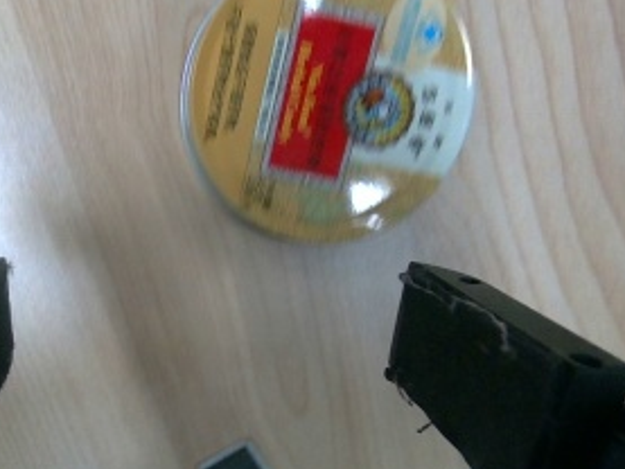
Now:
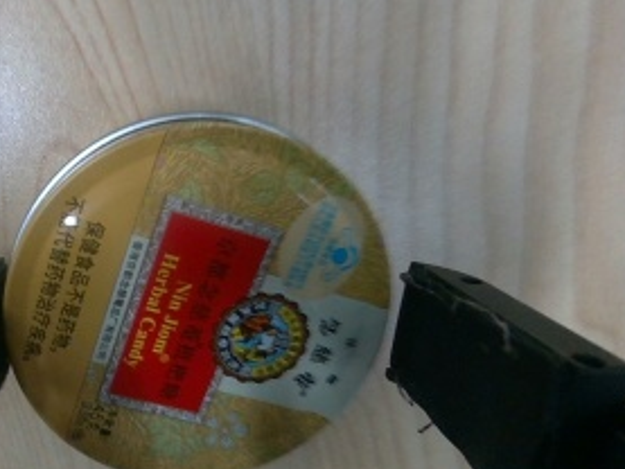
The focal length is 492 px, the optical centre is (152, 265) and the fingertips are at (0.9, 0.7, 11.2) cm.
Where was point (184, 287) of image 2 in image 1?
[317, 71]
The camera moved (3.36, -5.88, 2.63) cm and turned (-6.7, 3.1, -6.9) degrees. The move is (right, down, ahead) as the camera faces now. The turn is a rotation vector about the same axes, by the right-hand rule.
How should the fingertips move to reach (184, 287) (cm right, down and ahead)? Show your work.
In image 1: (317, 71)
Lens distortion: small
Corrected for the turn = (317, 71) rotated by (6.7, -3.1, 6.9) degrees = (322, 26)
Parallax in y = 26 - 287 = -261 px
Pixels from centre = 26 - 265 = -239 px
Depth = (focal length × move down - pixels from centre × move ahead) / parallax = (492 × (-5.88) - (-239) × 2.63) / (-261) = (-2892.96 - (-628.57)) / (-261) = -2264.39 / (-261) = 8.7 cm
Right of the camera = (x - centre x) × depth / focal length = (184 - 152) × 8.7 / 492 = 0.6 cm
Down from the camera = (y - centre y) × depth / focal length = (287 - 265) × 8.7 / 492 = 0.4 cm
Offset = (right, down, depth) - fingertips = (0.6, 0.4, 8.7) - (0.9, 0.7, 11.2) = (-0.3, -0.3, -2.5) cm
Between the fingers? maybe
